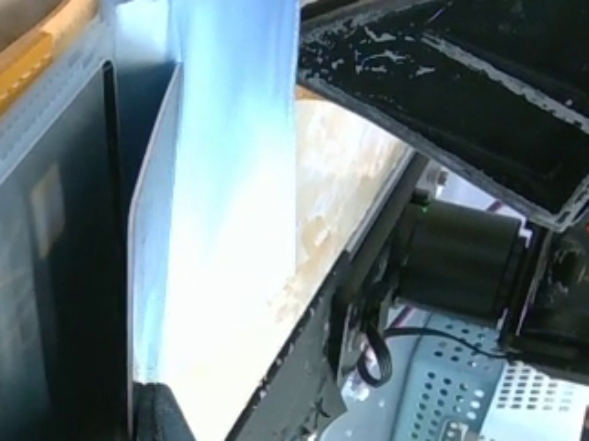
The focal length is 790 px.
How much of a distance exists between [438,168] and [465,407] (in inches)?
14.58

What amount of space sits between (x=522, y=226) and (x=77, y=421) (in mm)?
363

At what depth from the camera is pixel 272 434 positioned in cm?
34.2

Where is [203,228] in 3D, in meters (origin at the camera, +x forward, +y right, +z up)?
(0.178, -0.021, -0.002)

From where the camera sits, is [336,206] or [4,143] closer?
[4,143]

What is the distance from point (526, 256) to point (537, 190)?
245 mm

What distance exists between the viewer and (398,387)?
2.584ft

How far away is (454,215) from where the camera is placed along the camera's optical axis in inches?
17.81

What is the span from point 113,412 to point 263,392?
0.626 feet

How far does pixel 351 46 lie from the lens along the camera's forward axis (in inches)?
8.14

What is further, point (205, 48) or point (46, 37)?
point (205, 48)

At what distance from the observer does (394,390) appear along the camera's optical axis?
77.0cm

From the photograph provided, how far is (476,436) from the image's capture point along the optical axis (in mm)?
806

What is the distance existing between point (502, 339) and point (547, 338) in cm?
2.6

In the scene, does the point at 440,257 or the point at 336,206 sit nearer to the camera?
the point at 336,206

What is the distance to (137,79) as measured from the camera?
134mm

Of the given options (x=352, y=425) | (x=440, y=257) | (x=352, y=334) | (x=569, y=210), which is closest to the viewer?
(x=569, y=210)

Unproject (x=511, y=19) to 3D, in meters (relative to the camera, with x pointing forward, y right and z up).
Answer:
(0.197, 0.048, 0.045)

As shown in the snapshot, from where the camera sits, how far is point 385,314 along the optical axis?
43.5cm

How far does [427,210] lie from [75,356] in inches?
13.84

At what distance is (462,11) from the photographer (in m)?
0.199

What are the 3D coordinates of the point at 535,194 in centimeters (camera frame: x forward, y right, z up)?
(20.6, 5.7, 0.6)

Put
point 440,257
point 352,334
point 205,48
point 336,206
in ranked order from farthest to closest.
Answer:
point 440,257, point 352,334, point 336,206, point 205,48
